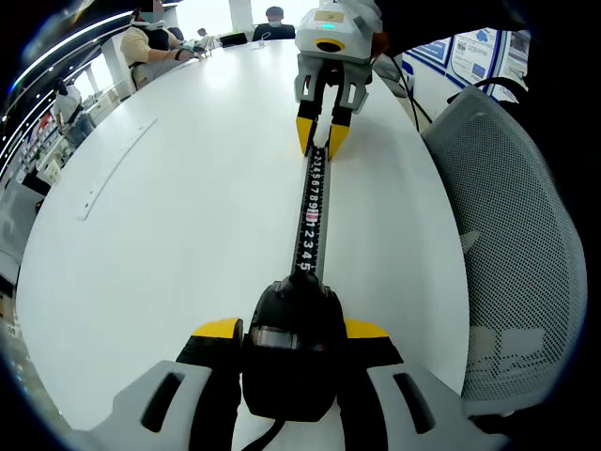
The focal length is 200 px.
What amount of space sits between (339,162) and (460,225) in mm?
218

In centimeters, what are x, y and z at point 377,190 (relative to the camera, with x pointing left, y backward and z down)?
(-9.8, -22.3, -4.6)

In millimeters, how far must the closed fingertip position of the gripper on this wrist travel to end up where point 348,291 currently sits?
67

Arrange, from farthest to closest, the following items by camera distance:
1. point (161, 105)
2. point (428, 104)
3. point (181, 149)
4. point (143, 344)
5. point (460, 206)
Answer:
point (428, 104) → point (161, 105) → point (181, 149) → point (460, 206) → point (143, 344)

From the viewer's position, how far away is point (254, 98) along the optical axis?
358 mm

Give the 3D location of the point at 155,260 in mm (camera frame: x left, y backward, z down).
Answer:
(155, -178, 36)

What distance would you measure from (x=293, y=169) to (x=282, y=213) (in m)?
0.067

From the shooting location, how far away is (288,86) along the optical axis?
389mm

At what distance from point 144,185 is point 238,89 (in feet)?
1.098

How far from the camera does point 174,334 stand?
0.141 m

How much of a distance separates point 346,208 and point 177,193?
212mm

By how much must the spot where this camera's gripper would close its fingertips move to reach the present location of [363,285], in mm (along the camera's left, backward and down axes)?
(-58, -53, -7)

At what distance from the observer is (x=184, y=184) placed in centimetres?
23.1

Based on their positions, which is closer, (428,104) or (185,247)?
(185,247)

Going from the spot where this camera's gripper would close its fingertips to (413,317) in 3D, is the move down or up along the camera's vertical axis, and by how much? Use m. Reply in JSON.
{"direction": "down", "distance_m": 0.026}

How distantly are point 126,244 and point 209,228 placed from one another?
13.0 cm

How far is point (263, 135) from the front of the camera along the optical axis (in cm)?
27.7

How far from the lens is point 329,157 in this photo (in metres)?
0.235

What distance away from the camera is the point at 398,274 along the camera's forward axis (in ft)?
0.564

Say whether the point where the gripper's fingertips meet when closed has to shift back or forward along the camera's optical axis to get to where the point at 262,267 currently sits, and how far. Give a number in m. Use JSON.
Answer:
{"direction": "forward", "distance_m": 0.061}

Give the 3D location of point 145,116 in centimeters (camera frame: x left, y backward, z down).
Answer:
(44.1, -38.7, -32.5)

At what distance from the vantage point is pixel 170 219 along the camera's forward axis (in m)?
0.204

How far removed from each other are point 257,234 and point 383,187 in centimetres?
15.9

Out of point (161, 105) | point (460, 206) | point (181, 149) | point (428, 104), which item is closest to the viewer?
point (460, 206)

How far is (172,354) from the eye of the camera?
131 mm

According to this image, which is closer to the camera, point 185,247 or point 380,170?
point 185,247

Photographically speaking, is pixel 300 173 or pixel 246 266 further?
pixel 300 173
